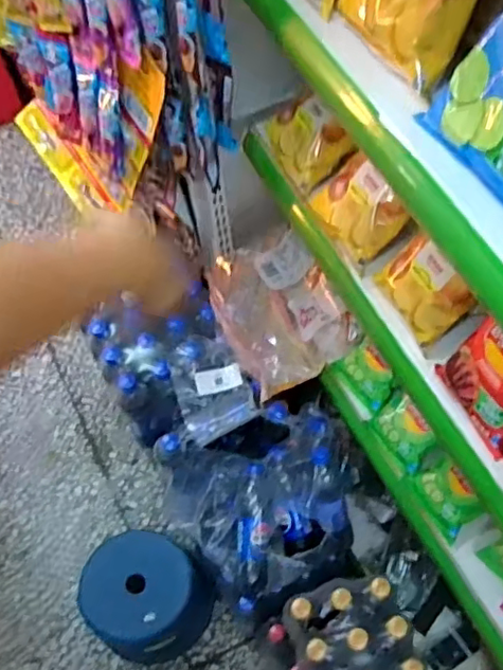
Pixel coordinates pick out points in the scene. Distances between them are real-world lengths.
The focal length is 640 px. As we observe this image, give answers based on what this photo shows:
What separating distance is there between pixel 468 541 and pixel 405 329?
39.6 centimetres

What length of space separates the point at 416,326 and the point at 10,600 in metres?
1.169

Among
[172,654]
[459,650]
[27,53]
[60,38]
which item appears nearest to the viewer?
[60,38]

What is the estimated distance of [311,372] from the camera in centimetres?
110.5

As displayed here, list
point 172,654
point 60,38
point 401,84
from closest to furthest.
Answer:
point 401,84 < point 60,38 < point 172,654

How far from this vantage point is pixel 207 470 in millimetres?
1212

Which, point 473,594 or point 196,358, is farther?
point 196,358

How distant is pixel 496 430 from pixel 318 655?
0.442 metres

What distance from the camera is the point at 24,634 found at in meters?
1.396

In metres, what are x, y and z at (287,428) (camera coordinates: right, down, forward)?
(0.067, 0.172, 1.149)

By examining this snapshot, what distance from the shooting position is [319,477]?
1109 mm

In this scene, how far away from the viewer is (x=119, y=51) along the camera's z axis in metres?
0.857

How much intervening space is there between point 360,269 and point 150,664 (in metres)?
0.999

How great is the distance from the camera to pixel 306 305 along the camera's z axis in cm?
114.4

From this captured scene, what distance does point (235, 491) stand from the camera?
3.944ft

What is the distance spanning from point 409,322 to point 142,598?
0.809 meters

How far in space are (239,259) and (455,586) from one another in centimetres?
68.6

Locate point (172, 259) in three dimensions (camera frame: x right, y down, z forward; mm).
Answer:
(-154, -143, 1359)

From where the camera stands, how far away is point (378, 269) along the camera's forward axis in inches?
32.91

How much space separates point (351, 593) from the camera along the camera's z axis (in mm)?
914

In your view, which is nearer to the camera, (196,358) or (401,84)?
(401,84)

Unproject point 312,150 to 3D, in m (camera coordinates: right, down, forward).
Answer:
(0.087, -0.242, 0.903)

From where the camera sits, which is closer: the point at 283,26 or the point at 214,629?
the point at 283,26
